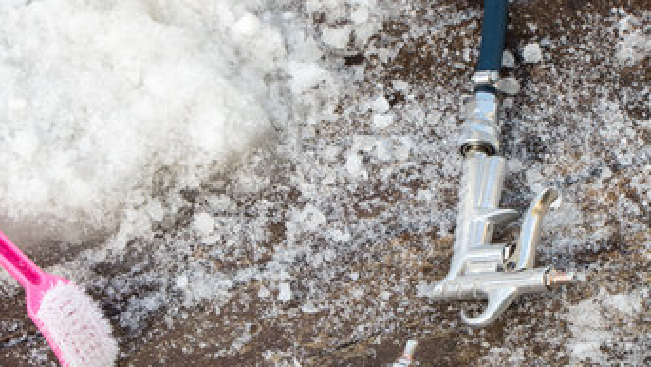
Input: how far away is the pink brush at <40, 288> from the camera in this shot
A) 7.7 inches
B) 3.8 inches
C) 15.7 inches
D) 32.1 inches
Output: D) 32.1 inches
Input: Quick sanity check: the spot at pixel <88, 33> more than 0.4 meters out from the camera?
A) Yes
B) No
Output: A) Yes
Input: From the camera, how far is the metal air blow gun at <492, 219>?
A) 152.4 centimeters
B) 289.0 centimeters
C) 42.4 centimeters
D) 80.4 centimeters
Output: D) 80.4 centimeters
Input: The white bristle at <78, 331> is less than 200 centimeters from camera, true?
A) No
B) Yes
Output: B) Yes
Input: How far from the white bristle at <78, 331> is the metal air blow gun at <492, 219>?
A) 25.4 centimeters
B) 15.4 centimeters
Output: A) 25.4 centimeters
